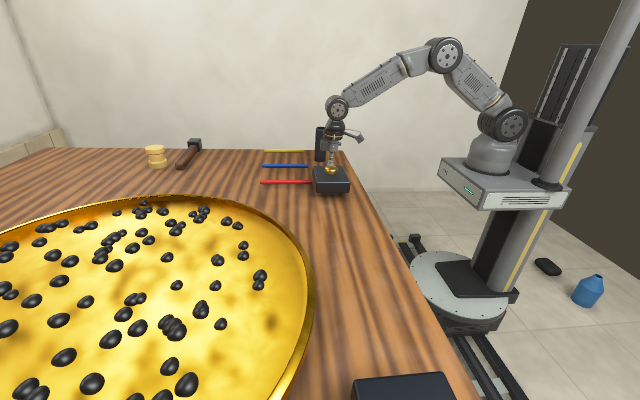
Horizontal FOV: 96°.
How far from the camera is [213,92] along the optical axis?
2.103 metres

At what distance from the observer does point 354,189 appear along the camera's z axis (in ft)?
3.574

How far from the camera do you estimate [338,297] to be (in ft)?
2.051

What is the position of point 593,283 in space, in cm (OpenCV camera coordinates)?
(145.6, 44.4, 152.8)

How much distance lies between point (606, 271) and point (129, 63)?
3.445 meters

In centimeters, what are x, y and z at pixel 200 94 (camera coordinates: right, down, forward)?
(-87.4, -77.1, 209.9)

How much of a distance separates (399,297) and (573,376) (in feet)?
4.024

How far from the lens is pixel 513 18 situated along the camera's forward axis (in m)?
2.103

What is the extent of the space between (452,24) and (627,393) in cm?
227.2

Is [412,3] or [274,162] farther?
[412,3]

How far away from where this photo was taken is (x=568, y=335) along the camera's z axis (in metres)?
1.418

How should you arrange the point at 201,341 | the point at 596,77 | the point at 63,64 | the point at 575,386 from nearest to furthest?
the point at 201,341, the point at 596,77, the point at 575,386, the point at 63,64

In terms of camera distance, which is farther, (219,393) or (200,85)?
(200,85)

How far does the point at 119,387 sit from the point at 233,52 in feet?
6.756

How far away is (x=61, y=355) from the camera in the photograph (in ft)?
1.357

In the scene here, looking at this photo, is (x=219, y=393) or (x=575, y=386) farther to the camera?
(x=575, y=386)

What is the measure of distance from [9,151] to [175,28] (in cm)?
123.0

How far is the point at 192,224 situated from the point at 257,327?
40.2cm

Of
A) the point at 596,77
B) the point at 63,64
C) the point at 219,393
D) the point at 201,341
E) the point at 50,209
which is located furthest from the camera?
the point at 63,64

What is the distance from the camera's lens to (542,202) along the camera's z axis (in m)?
0.954

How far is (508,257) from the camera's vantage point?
1200 millimetres

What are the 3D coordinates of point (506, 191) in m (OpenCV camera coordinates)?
(0.595, -0.027, 0.916)

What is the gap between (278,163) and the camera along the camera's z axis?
4.183ft
